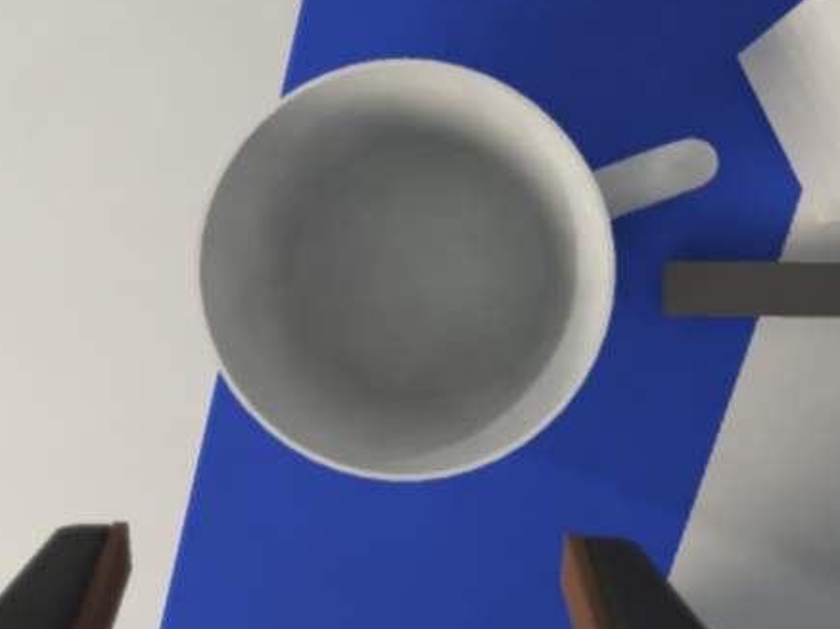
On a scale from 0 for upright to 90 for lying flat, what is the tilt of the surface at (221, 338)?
3°
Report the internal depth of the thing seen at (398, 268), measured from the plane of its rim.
7 cm
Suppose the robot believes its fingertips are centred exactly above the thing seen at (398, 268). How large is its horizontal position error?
3 cm
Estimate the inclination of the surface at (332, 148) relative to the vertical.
6°
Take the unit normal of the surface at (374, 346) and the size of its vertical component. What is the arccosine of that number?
0°
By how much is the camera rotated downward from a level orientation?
86°
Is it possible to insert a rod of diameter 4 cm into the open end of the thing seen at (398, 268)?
Yes
